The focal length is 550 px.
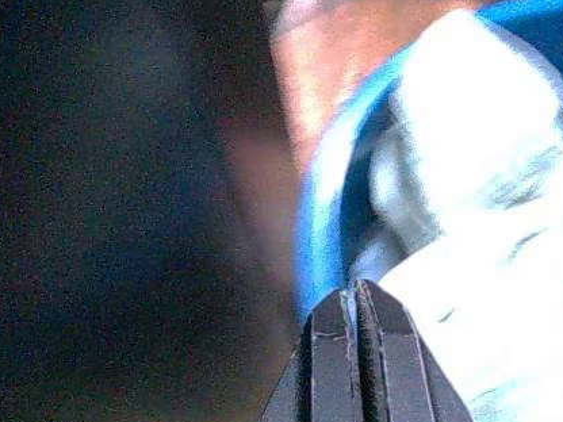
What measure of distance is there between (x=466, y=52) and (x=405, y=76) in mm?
31

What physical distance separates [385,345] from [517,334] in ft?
0.55

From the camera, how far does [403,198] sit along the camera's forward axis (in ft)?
0.93

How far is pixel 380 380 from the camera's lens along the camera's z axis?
0.08 m

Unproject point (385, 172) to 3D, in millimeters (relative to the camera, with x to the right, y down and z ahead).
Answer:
(55, -20, 294)

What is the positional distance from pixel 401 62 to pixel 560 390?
170mm

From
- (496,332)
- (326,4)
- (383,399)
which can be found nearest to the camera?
(383,399)

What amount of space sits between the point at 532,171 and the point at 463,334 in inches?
3.45

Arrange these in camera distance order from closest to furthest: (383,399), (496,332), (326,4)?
(383,399) < (496,332) < (326,4)

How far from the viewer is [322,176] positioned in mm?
260

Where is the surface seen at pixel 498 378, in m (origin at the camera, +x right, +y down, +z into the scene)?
(0.089, 0.068, 0.222)

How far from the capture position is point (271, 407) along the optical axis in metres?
0.08

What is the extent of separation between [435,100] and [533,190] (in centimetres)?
6.1

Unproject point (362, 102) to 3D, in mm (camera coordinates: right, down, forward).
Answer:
(40, -53, 276)

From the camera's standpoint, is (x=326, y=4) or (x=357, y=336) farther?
(x=326, y=4)

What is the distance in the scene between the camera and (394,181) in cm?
29.0

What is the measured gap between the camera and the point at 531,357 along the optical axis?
0.23 meters

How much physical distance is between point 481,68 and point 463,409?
20.4cm

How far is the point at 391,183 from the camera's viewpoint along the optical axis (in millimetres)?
292

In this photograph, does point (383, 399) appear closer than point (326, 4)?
Yes

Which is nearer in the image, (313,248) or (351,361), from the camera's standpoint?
(351,361)

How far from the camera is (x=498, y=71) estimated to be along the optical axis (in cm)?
24.5

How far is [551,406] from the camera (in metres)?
0.24
